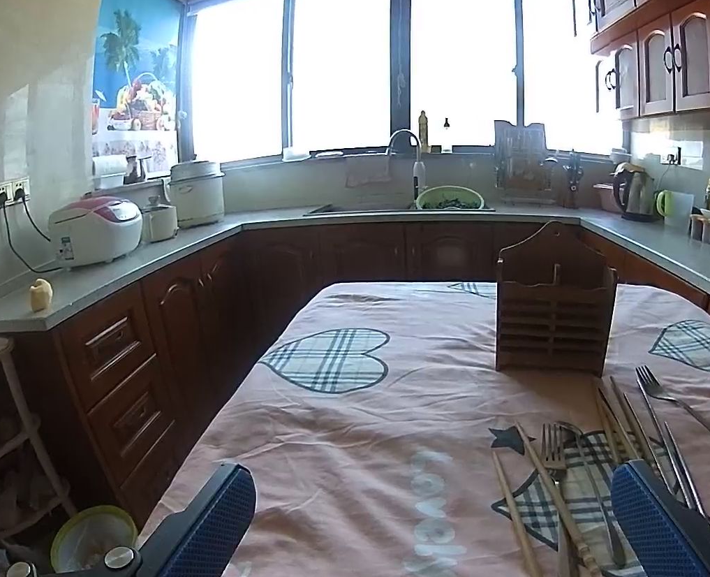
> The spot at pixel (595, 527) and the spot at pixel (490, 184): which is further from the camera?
The spot at pixel (490, 184).
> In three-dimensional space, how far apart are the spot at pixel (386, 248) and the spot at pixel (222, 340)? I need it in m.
Approximately 0.77 metres.
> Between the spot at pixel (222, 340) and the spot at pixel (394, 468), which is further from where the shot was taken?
The spot at pixel (222, 340).
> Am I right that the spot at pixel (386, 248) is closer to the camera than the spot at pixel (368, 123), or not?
Yep.
